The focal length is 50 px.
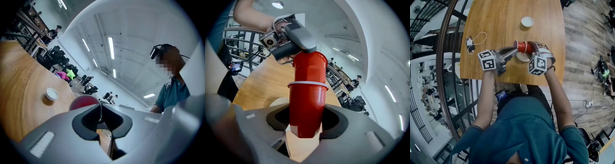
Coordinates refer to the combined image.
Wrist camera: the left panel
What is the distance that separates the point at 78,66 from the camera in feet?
17.832

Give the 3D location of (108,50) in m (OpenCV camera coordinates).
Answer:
(0.543, -2.304, 3.222)

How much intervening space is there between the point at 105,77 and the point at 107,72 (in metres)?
0.651

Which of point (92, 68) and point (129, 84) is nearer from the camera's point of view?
point (129, 84)

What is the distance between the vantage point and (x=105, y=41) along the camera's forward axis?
2646 mm

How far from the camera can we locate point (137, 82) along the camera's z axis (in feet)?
12.514

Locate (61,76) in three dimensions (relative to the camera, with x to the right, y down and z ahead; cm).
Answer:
(-98.8, -11.3, 102.7)

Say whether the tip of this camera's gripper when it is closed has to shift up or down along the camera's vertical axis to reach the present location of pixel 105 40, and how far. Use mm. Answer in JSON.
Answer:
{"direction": "up", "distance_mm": 2663}

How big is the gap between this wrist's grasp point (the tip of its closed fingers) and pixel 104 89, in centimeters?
522.7

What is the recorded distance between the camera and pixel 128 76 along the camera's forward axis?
4.233 metres

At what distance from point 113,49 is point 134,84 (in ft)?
13.429

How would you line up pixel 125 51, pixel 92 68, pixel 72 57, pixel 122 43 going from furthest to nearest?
pixel 92 68
pixel 72 57
pixel 125 51
pixel 122 43

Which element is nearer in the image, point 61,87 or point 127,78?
point 61,87

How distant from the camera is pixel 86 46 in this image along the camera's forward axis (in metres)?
3.443

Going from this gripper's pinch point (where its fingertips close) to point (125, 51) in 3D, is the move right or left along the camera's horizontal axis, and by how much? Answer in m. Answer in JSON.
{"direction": "right", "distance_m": 1.506}

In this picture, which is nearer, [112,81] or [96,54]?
[96,54]

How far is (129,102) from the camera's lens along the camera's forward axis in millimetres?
4115

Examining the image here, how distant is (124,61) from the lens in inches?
124.60

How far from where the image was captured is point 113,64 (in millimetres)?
4490

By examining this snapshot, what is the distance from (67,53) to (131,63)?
18.985ft

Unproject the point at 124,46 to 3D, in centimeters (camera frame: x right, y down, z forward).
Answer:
(135.4, -196.3, 221.4)

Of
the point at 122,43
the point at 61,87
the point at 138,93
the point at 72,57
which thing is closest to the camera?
the point at 61,87

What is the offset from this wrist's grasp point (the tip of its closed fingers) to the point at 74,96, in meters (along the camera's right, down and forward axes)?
(-0.365, 0.153, 0.470)

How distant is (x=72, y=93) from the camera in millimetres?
600

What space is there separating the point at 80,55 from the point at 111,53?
13.626ft

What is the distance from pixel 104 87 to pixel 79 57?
14.698 ft

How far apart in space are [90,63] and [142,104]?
7.789 metres
